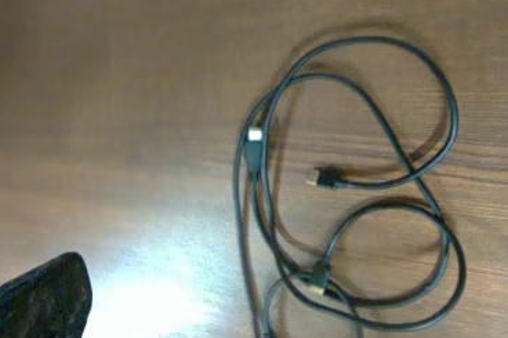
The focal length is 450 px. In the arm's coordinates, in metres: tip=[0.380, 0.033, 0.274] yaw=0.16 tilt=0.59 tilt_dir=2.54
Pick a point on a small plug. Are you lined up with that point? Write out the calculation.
Small plug: pixel (323, 178)
Spot straight below the gripper: (468, 150)
Offset right in the picture ≈ -0.123 m
Offset up in the picture ≈ -0.032 m
Picture right, in the arm's axes = (cos(yaw), sin(yaw)) = (cos(0.16), sin(0.16)) = (0.987, 0.159)
Picture up, in the arm's axes = (-sin(yaw), cos(yaw)) = (-0.159, 0.987)
Move = offset right × picture right + offset up × picture up = -0.123 × (0.987, 0.159) + (-0.032) × (-0.159, 0.987) = (-0.116, -0.051) m
Goal = tip + move = (0.380, 0.033) + (-0.116, -0.051) = (0.264, -0.018) m
Length of the move = √((-0.116)² + (-0.051)²) = 0.127 m
Lined up (within 0.02 m)? 0.127 ≥ 0.02, so no
